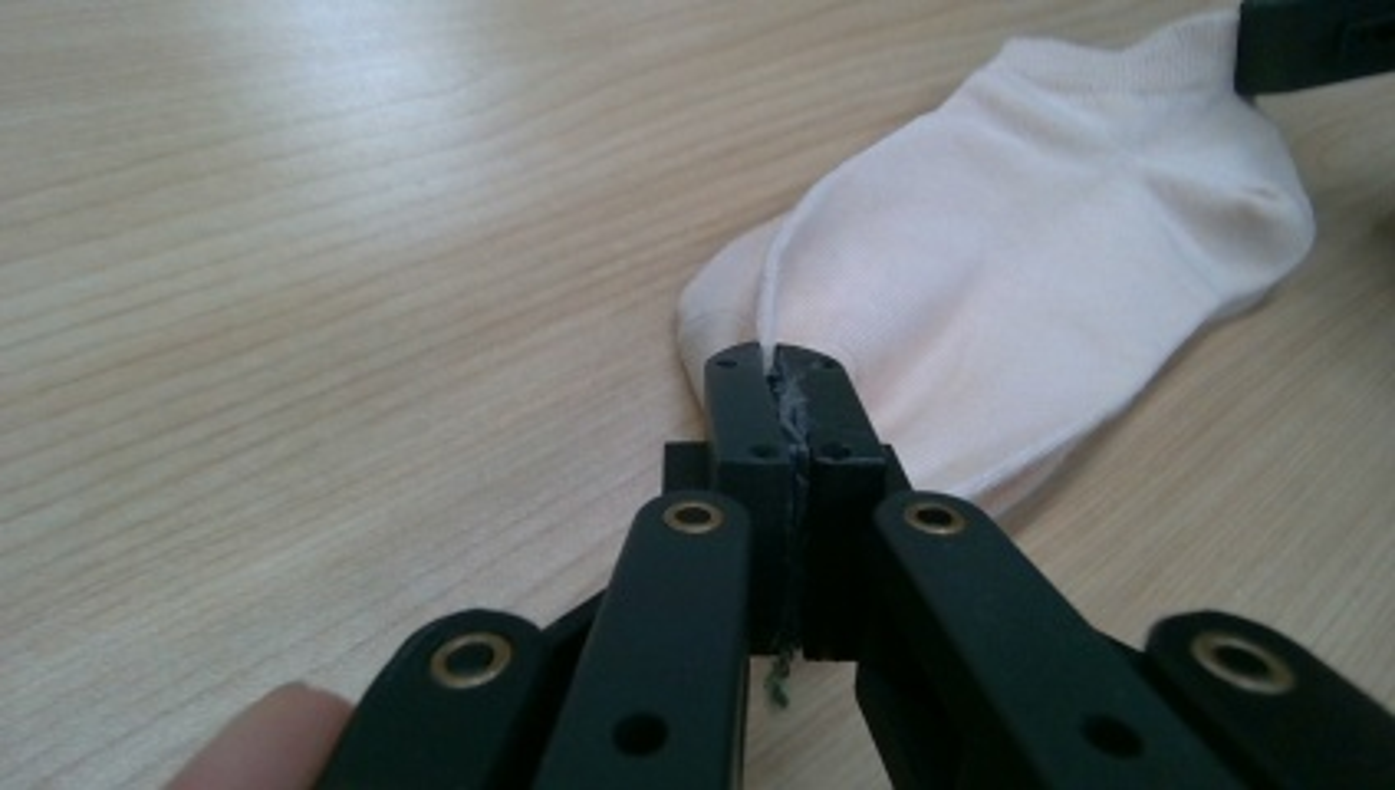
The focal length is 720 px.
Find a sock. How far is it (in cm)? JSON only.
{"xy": [1074, 218], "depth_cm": 17.7}
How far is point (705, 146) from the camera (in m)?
0.181
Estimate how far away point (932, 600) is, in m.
0.062
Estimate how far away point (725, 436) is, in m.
0.086
